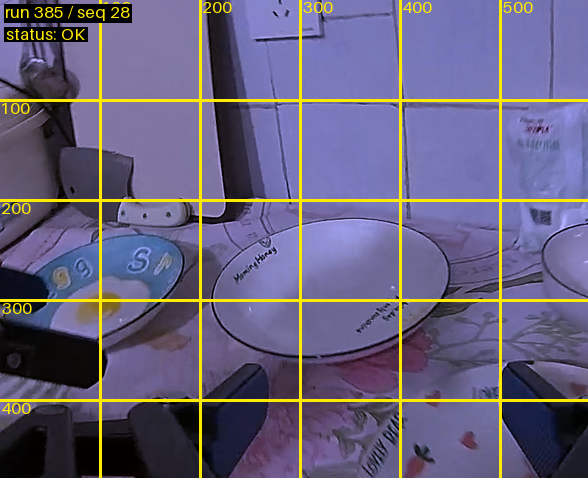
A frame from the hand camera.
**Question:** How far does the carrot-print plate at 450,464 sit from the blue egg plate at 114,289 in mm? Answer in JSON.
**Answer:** {"value_mm": 389}

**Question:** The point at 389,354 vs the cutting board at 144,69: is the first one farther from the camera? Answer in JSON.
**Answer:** {"value": false}

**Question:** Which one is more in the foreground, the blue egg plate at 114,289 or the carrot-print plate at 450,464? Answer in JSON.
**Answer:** {"value": "carrot-print plate"}

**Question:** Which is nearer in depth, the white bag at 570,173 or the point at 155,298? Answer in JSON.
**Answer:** {"value": "white bag at 570,173"}

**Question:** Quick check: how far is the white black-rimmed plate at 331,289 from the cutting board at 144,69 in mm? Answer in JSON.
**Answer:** {"value_mm": 360}

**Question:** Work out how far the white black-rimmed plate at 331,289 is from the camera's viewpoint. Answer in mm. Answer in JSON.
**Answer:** {"value_mm": 494}

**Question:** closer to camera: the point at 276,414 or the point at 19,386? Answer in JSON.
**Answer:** {"value": "point at 276,414"}

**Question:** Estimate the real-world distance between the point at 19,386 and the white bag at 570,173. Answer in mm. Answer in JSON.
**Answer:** {"value_mm": 537}

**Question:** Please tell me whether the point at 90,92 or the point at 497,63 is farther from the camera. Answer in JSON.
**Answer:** {"value": "point at 90,92"}

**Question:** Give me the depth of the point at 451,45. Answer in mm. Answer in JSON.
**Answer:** {"value_mm": 491}

